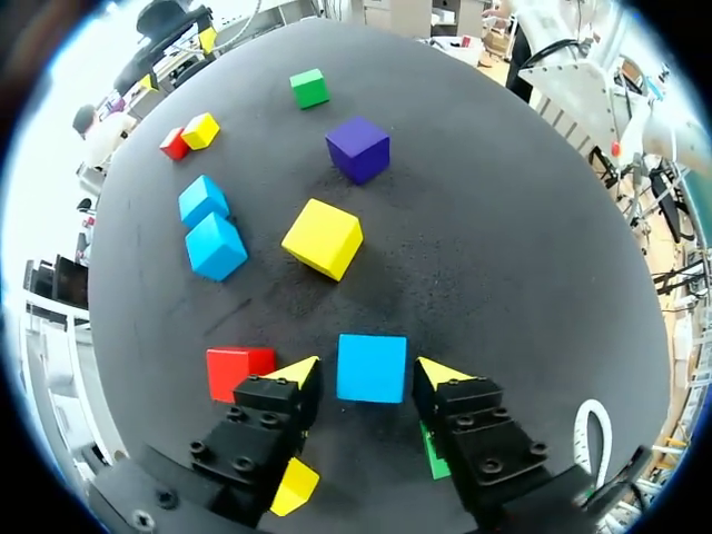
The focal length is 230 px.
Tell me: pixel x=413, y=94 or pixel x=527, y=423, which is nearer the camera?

Pixel x=527, y=423

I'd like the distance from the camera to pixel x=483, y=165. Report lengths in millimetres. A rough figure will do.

153 mm

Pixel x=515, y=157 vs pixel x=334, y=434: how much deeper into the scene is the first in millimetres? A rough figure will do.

39 mm

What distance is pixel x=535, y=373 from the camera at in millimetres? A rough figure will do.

112 mm

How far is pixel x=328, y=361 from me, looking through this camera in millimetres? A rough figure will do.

127 mm

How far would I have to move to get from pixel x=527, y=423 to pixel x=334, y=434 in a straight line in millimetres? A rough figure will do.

126 mm

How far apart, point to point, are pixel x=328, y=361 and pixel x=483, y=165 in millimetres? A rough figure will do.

177 mm

